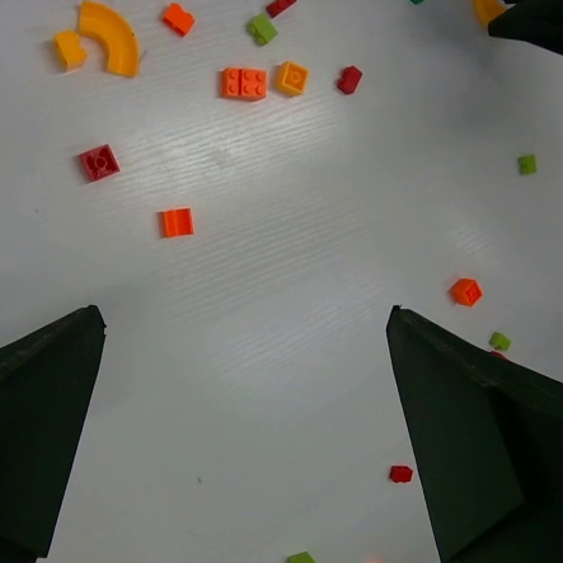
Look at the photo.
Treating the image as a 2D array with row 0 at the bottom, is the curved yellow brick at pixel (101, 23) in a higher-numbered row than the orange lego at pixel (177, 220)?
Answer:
Yes.
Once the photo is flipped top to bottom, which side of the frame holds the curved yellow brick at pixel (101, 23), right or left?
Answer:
Left.
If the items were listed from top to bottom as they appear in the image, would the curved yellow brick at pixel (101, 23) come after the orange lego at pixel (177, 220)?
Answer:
No.
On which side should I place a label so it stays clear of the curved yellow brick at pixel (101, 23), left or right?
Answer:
Right.
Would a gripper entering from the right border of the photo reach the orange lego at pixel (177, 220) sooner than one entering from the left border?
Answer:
No.
